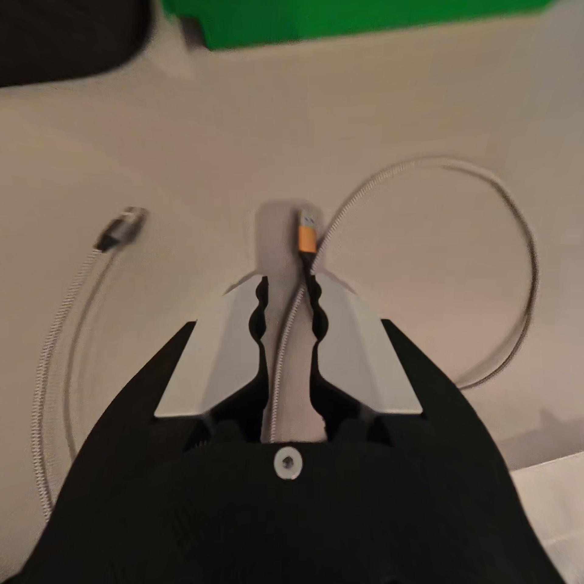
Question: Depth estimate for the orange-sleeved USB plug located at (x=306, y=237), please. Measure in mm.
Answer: 169

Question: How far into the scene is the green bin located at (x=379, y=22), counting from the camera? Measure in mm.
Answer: 172

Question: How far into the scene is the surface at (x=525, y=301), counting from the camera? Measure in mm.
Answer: 196

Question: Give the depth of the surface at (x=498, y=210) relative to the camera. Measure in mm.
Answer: 193

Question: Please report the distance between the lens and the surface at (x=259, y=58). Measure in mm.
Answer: 174

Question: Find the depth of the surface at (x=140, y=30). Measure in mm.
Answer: 158

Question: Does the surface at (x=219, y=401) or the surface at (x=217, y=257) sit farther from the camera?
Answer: surface at (x=217, y=257)

